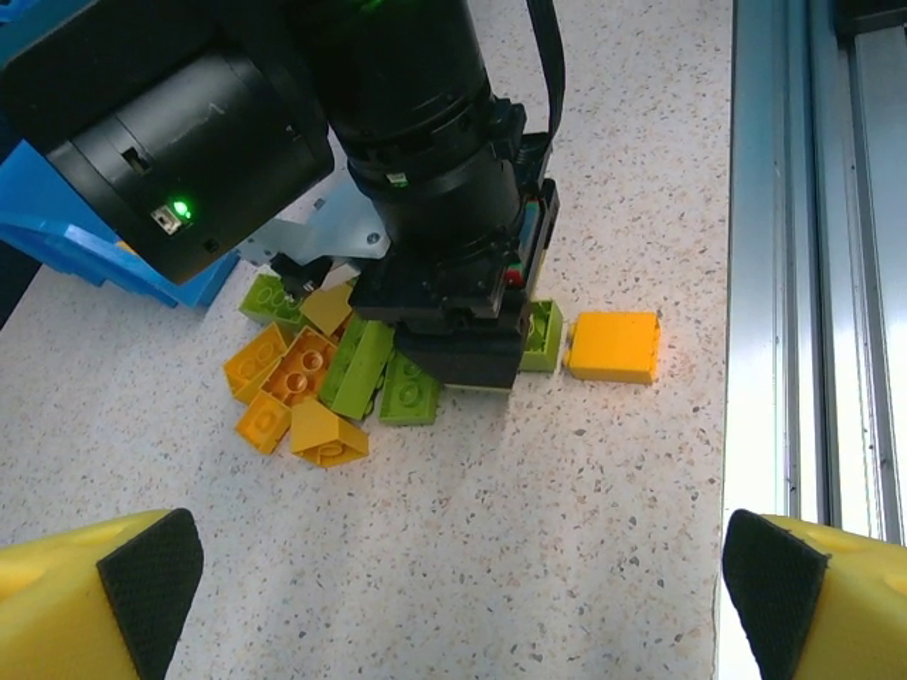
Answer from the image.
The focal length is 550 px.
Relative to the gripper, is the lime green lego at pixel 411,395 positioned on the left or the right in this image?
Answer: Left.
In the camera image, which side of the hand is the green brick at pixel 543,343 on: right or left?
Answer: Right.
